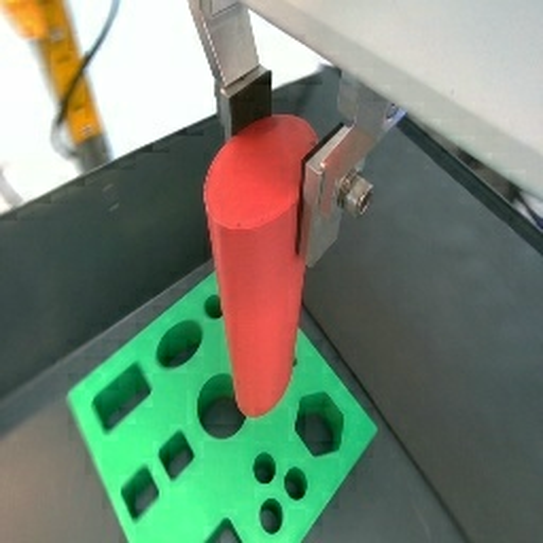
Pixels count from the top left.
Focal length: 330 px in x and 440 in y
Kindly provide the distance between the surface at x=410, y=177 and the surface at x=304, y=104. about 0.175 meters
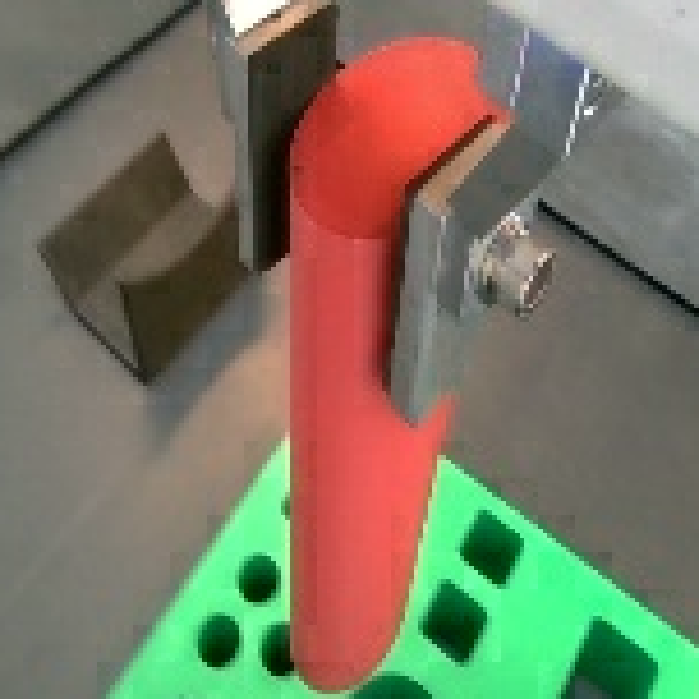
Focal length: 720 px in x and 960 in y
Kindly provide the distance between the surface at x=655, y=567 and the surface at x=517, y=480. about 0.088 meters
